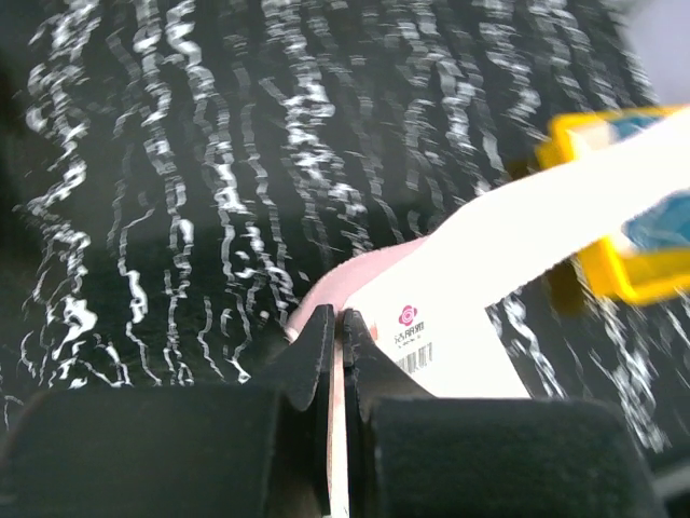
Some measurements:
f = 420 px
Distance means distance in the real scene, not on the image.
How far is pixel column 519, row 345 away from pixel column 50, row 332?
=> approximately 0.498 m
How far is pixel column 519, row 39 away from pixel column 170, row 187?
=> approximately 0.571 m
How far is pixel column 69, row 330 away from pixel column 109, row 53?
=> approximately 0.318 m
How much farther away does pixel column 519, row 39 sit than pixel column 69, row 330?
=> approximately 0.263 m
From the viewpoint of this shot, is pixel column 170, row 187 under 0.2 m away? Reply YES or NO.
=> NO
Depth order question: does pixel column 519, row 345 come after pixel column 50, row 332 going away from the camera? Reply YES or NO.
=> YES
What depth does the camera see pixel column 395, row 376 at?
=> approximately 0.084 m
